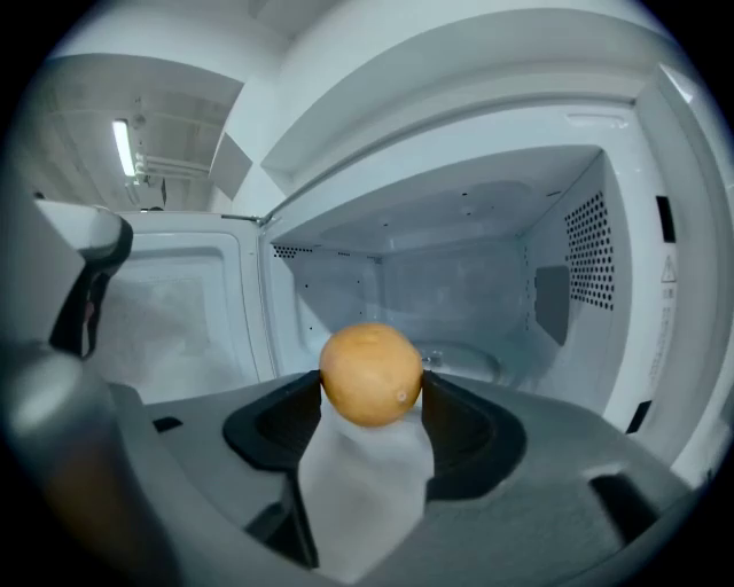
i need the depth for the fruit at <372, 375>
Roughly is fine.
The camera is 8 centimeters from the fruit at <372, 375>.
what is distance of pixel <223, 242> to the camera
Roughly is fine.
15 centimeters, roughly.
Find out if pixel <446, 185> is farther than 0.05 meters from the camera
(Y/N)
Y.
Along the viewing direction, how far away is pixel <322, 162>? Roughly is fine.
Its depth is about 57 centimeters.
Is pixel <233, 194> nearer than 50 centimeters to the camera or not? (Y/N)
N.
